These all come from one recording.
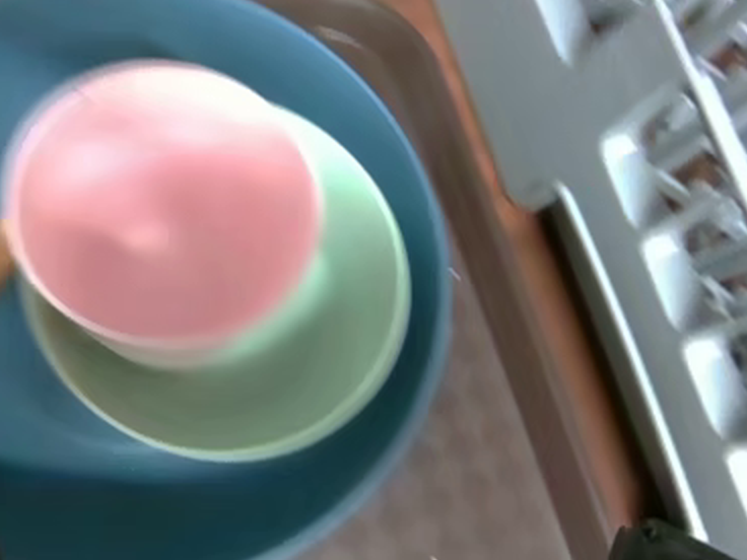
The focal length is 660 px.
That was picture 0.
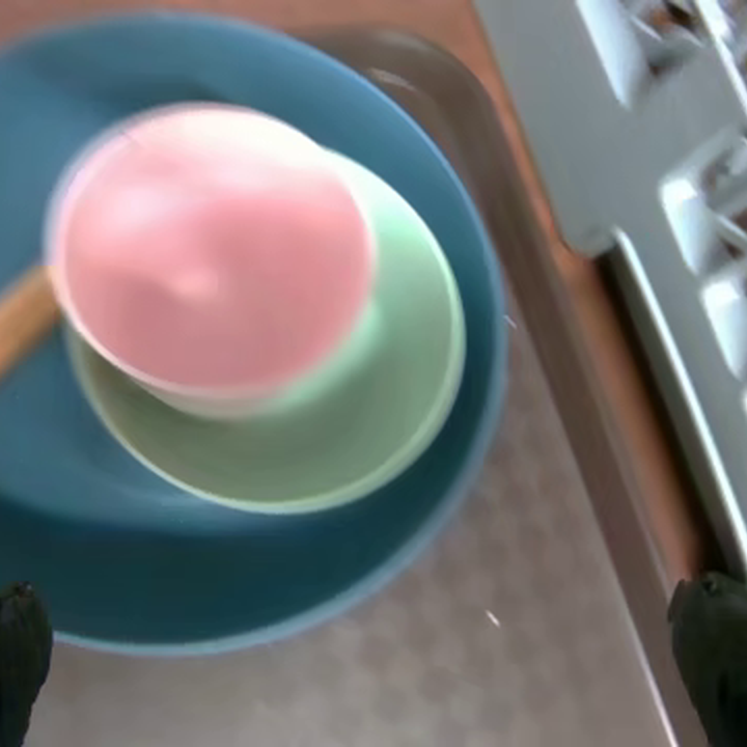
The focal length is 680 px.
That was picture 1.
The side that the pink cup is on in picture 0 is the left.
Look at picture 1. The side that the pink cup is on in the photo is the left.
